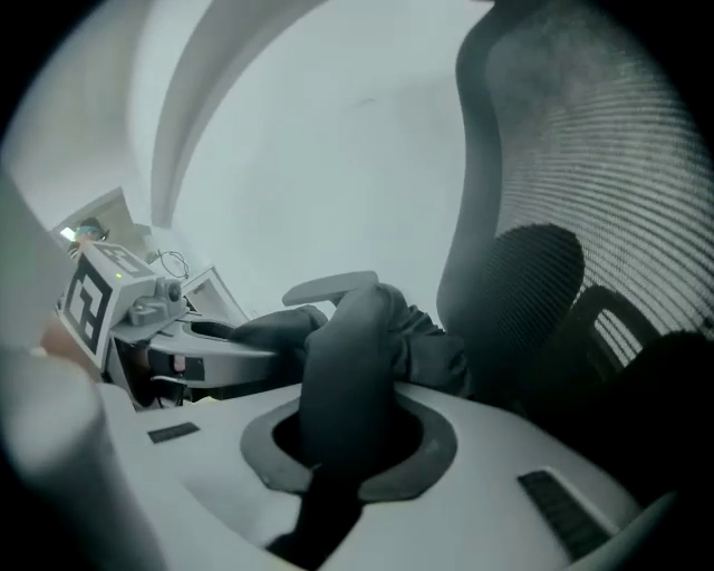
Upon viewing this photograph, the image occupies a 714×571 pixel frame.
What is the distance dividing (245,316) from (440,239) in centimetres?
145.2

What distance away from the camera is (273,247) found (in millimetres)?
589

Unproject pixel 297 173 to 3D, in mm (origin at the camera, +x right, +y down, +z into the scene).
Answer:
(-159, -300, 380)

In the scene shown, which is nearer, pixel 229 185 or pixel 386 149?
pixel 386 149

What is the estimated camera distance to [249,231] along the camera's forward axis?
597mm

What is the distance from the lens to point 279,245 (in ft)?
1.883

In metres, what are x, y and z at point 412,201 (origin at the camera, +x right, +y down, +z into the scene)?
(0.114, -0.181, 0.322)

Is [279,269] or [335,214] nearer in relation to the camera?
[335,214]

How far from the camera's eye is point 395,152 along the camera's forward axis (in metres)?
0.276

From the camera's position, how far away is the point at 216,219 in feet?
2.125

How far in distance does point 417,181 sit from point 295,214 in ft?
1.152

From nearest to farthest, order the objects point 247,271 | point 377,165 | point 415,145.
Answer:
point 415,145
point 377,165
point 247,271

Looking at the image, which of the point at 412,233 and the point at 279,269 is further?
the point at 279,269

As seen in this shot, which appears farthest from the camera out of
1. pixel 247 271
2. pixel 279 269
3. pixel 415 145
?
pixel 247 271

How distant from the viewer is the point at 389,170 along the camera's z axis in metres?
0.301

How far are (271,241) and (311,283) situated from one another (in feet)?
1.014

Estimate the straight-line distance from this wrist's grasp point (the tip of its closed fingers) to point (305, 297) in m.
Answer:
0.293

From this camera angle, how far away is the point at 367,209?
0.373 meters

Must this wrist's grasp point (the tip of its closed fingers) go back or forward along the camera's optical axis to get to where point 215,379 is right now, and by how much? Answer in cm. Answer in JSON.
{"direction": "back", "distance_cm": 2.6}

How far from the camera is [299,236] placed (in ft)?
1.672

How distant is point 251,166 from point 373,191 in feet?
1.351

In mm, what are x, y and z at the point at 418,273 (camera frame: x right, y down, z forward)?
(156, -34, 416)

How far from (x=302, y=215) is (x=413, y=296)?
0.393m

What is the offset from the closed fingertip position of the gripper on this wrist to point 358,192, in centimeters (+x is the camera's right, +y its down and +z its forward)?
(0.9, -27.1, 25.0)

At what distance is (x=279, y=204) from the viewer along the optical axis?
46.3cm

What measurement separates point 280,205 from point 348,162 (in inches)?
10.29

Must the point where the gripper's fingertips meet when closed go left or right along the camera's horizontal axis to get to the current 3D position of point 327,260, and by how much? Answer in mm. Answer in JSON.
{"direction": "left", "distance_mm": 88}
